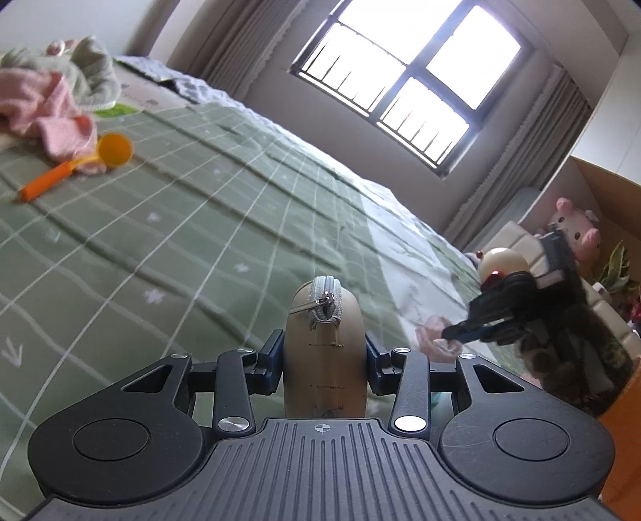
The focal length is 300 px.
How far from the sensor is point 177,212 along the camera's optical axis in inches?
11.14

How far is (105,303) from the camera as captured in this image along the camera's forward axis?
15.2cm

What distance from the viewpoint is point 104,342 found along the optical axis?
0.135 metres

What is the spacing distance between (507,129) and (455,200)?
758 millimetres

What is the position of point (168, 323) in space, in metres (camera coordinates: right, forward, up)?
(-0.102, 0.176, -0.038)

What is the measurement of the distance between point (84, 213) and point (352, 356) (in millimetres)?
244

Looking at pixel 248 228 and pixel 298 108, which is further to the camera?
pixel 298 108

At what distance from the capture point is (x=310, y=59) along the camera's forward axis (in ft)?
5.843

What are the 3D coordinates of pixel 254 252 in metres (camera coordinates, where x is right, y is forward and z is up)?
(-0.074, 0.314, 0.013)

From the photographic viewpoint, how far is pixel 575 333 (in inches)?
8.11

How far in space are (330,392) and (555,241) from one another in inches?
11.79

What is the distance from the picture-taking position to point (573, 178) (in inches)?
47.03

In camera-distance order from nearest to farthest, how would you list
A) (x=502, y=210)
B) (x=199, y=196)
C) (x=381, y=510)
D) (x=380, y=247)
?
1. (x=381, y=510)
2. (x=199, y=196)
3. (x=380, y=247)
4. (x=502, y=210)

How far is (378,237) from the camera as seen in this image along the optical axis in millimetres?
671

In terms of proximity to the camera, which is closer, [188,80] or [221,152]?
[221,152]

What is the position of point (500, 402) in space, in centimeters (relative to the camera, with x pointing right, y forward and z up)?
(4.6, 6.2, -3.6)

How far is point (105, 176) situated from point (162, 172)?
3.31 inches

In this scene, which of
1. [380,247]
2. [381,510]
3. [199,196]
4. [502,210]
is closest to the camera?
[381,510]

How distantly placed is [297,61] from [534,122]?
1.867 metres

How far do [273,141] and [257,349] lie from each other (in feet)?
2.310

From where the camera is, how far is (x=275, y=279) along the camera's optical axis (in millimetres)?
299

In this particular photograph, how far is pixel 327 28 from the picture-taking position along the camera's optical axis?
1.648 metres

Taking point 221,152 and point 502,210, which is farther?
point 502,210
